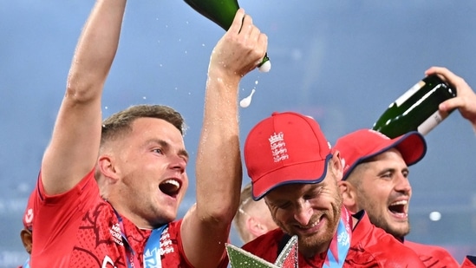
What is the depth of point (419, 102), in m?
6.17
